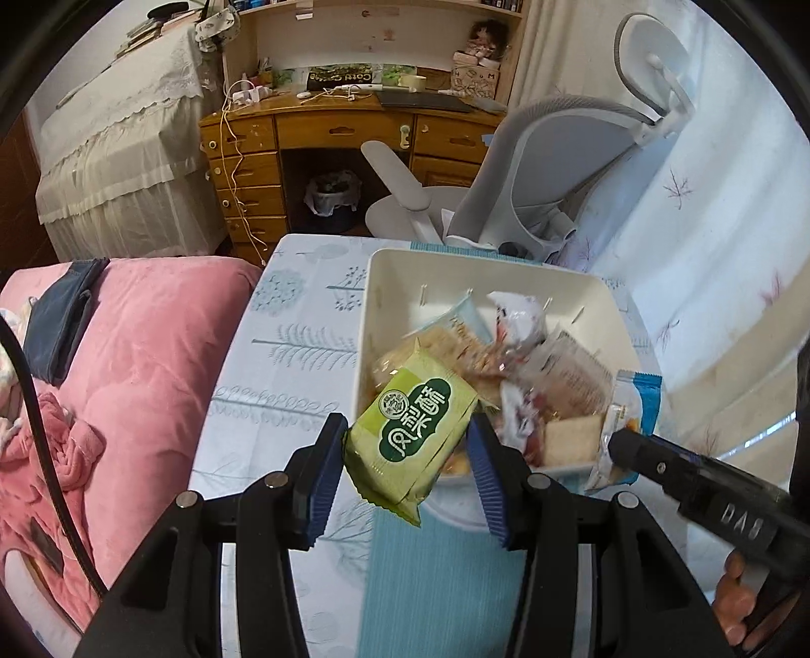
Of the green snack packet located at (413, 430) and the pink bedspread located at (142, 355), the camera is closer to the green snack packet.
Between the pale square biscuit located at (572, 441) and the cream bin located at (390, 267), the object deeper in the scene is the cream bin.
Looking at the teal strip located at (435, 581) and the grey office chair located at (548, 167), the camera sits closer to the teal strip.
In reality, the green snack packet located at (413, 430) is 36mm wide.
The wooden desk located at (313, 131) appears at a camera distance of 870mm.
